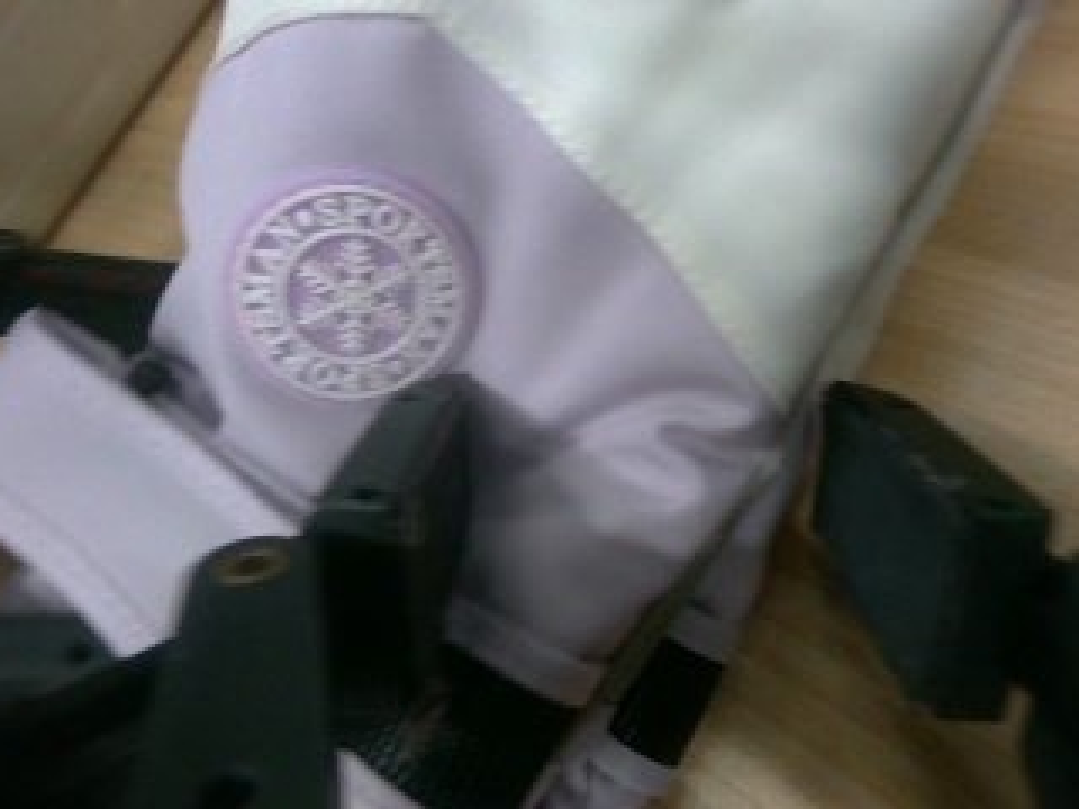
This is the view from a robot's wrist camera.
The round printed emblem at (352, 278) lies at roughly 0.10 metres from the camera.
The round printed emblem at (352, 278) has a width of 0.03 metres.
